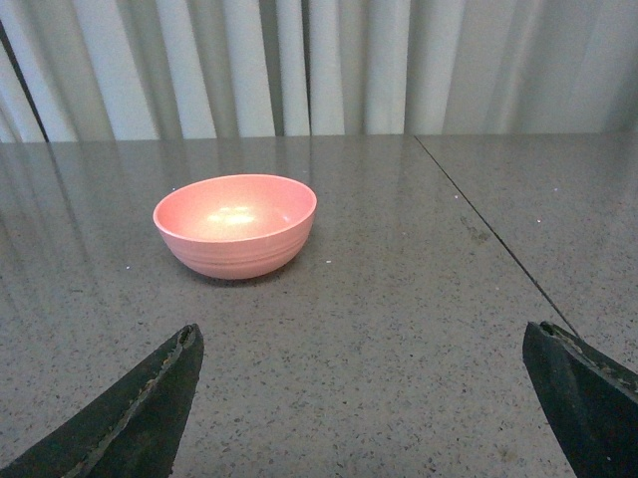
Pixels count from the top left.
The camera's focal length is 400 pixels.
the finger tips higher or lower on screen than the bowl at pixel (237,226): lower
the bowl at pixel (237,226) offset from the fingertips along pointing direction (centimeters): 28.5
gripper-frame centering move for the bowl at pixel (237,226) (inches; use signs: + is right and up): [-3.6, -4.7]
